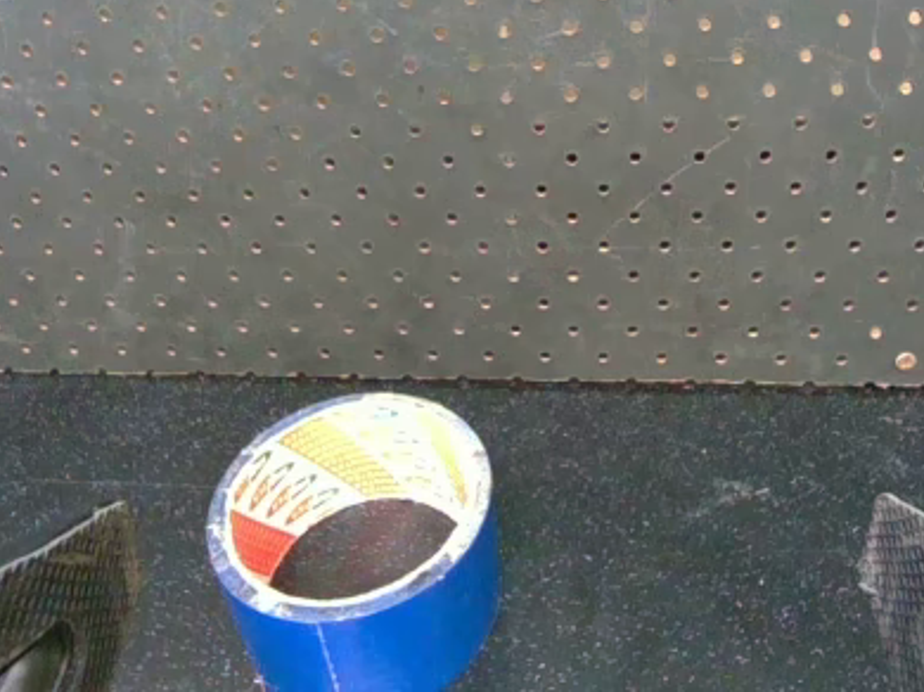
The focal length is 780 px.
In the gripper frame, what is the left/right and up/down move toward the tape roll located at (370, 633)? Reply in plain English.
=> Just 3.7 cm left and 11.1 cm down.
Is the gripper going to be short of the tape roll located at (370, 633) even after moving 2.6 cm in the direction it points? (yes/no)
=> Yes.
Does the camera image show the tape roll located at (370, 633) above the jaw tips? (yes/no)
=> No.
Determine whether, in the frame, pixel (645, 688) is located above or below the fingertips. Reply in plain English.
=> Pixel (645, 688) appears below the fingertips in the frame.
